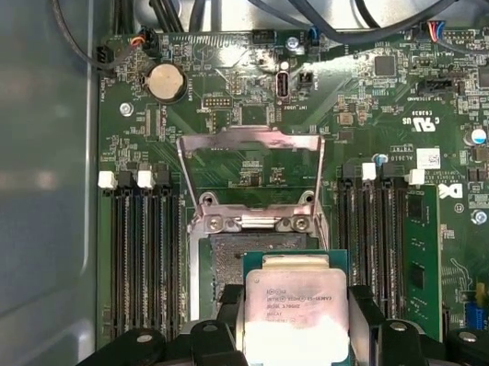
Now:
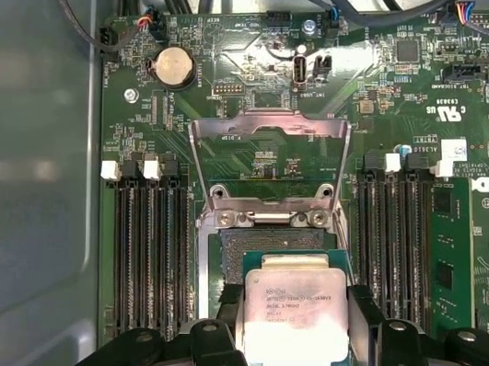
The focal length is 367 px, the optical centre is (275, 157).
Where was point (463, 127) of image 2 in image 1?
[437, 137]
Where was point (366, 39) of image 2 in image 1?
[346, 54]
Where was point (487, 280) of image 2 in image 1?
[459, 280]
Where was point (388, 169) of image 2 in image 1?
[364, 178]
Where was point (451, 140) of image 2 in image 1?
[426, 149]
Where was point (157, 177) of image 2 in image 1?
[150, 186]
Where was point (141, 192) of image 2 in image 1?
[135, 200]
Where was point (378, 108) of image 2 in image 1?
[358, 120]
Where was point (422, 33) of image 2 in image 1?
[398, 49]
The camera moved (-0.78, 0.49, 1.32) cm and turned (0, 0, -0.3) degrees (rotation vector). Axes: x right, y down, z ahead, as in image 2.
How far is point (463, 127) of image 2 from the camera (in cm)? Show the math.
In image 1: (437, 137)
Lens distortion: small
Corrected for the turn = (437, 137) rotated by (0, 0, 0.3) degrees = (437, 138)
Parallax in x = 437 − 463 = -26 px
Pixels from centre = 437 − 275 = 162 px
Depth = (focal length × move right − pixels from centre × move ahead) / parallax = (367 × (-0.78) − 162 × 1.32) / (-26) = (-286.26 − 213.84) / (-26) = -500.1 / (-26) = 19.2 cm
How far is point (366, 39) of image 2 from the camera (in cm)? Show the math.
In image 1: (346, 54)
Lens distortion: small
Corrected for the turn = (346, 54) rotated by (0, 0, 0.3) degrees = (347, 54)
Parallax in x = 347 − 366 = -19 px
Pixels from centre = 347 − 275 = 72 px
Depth = (focal length × move right − pixels from centre × move ahead) / parallax = (367 × (-0.78) − 72 × 1.32) / (-19) = (-286.26 − 95.04) / (-19) = -381.3 / (-19) = 20.1 cm
